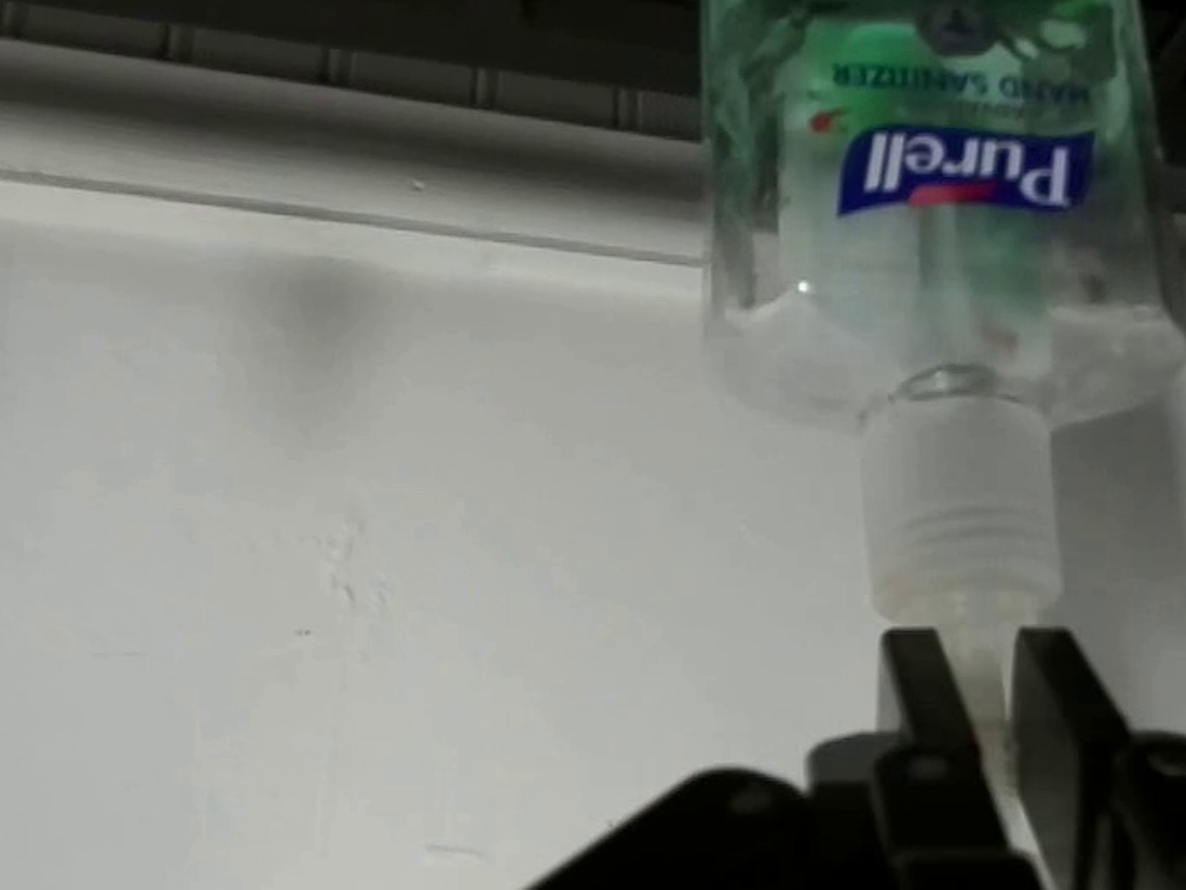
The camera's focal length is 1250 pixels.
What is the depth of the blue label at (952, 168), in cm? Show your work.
Actual size: about 3.3 cm
Opposite edges: (841, 170), (1090, 166)
Apparent size = sqrt((1090 - 841)^2 + (170 - 166)^2) = 249 px
Distance from the camera = focal length * actual size / apparent size = 1250 * 3.3 / 249 = 16.6 cm
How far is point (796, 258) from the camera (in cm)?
16.4
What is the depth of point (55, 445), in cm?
32.2
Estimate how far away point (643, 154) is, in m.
0.387
